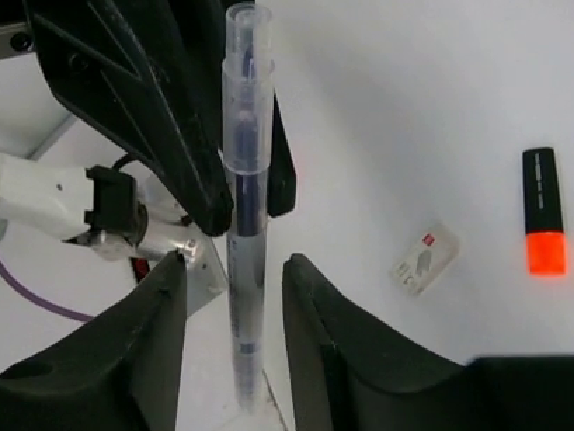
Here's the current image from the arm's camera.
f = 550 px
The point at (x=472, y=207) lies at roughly 49.9 cm from the camera.
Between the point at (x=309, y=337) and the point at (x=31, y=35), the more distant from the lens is the point at (x=31, y=35).
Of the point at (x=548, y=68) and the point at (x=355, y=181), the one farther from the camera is the point at (x=355, y=181).
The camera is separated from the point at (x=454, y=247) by 49.6 cm.
